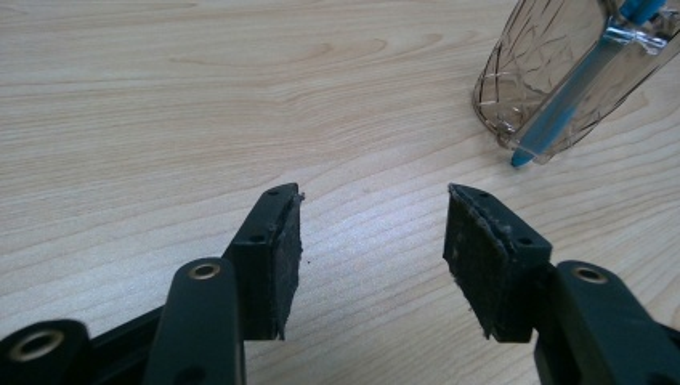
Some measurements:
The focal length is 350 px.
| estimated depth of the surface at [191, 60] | 19.9cm |
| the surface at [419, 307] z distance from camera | 13.9cm |
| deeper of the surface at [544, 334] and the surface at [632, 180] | The surface at [632, 180] |
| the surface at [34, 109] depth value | 16.0cm |
